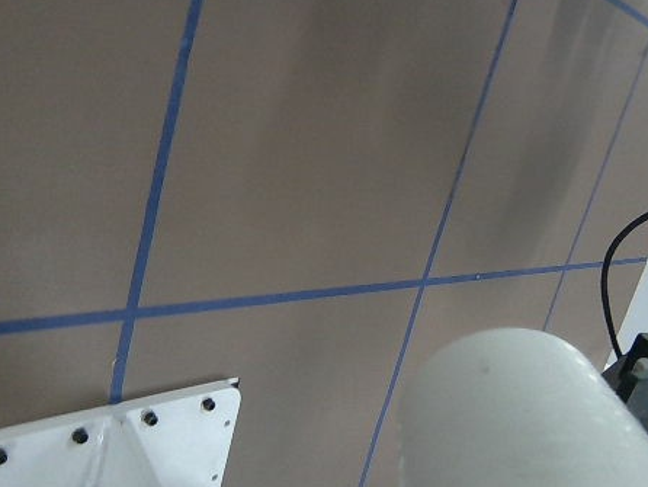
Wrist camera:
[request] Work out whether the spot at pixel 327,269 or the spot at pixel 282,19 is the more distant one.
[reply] the spot at pixel 327,269
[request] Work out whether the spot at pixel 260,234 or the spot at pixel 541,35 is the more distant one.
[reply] the spot at pixel 541,35
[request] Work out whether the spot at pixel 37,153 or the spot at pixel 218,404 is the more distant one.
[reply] the spot at pixel 218,404
